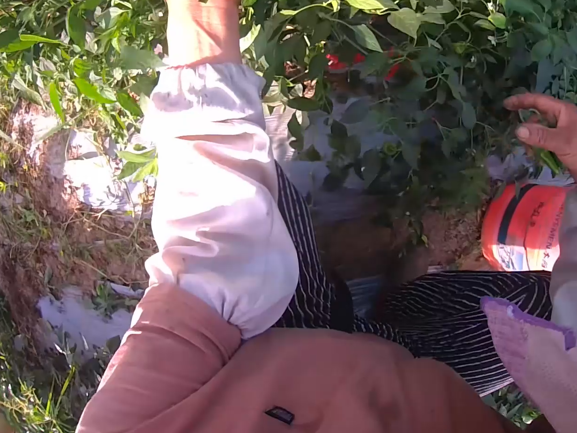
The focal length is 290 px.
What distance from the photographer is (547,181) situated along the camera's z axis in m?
0.589

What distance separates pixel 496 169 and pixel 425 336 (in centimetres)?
50.2

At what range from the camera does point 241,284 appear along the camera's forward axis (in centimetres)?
21.6

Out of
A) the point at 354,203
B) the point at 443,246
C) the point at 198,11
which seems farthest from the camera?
the point at 443,246

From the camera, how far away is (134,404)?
0.141 metres

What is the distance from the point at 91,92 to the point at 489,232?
2.951ft

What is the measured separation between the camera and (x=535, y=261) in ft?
1.486

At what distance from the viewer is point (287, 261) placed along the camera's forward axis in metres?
0.255

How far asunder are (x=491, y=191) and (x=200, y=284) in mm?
766

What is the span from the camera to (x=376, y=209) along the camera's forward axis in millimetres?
631

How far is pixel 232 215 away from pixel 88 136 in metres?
0.535

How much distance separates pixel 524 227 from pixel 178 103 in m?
0.708

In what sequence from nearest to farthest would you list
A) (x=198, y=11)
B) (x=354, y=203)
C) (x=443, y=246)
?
1. (x=198, y=11)
2. (x=354, y=203)
3. (x=443, y=246)

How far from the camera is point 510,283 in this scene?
1.054ft

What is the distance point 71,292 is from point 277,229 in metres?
0.801

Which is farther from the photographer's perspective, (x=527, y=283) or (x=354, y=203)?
(x=354, y=203)

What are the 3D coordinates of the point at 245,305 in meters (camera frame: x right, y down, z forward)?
(-0.033, 0.069, 0.214)

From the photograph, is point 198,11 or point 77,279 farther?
point 77,279

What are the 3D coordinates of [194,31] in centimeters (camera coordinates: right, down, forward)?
(-7.8, -14.5, 18.5)

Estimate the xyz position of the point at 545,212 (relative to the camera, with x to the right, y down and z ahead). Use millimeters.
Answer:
(571, 4, 448)

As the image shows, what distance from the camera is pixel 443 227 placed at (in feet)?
2.207

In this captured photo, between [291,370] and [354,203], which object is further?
[354,203]

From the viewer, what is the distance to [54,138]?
520mm
